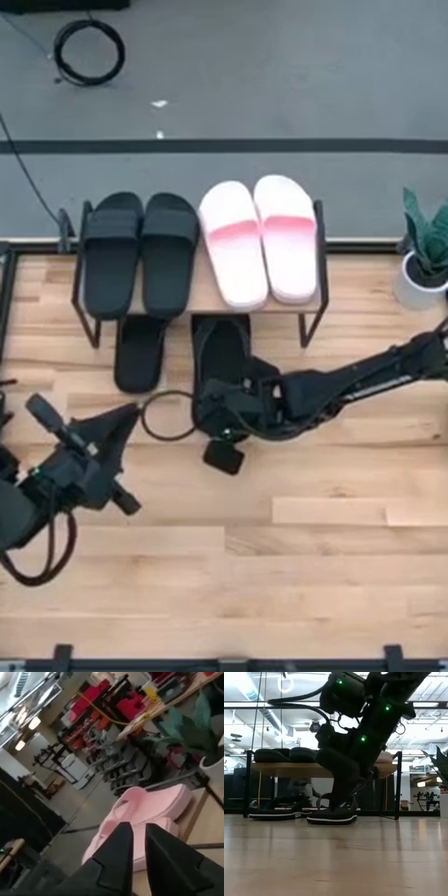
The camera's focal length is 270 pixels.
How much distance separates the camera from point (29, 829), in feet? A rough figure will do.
15 feet

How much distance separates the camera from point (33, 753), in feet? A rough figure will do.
16 feet

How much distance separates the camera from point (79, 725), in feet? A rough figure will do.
11 feet

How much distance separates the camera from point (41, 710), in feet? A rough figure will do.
16 feet

